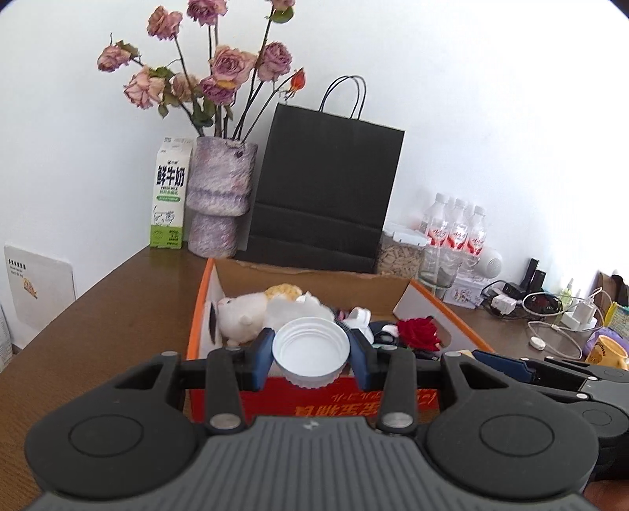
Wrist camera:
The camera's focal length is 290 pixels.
Camera distance of the white plush toy at 241,318, in metres? Digits only. -> 0.323
Which is closest to the camera between the white plastic lid at 311,350 and pixel 459,149? -> white plastic lid at 311,350
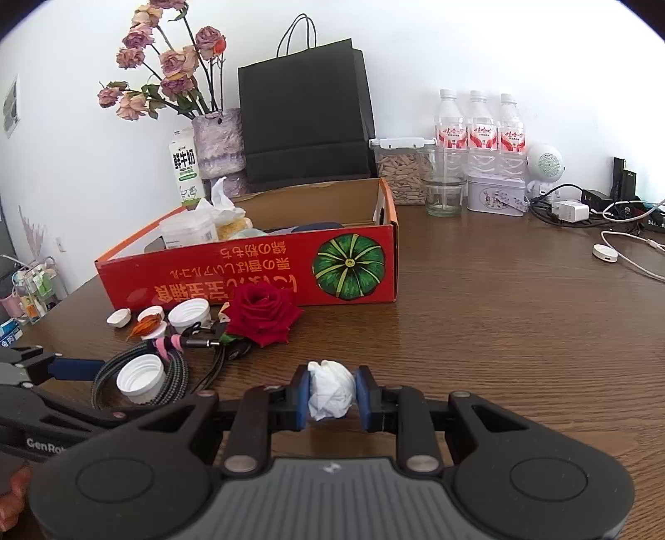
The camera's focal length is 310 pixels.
Camera distance of the box at 266,266, in metres? Digits only. -> 0.258
Which is closest to the camera between the table at 499,332 and pixel 249,57? -> table at 499,332
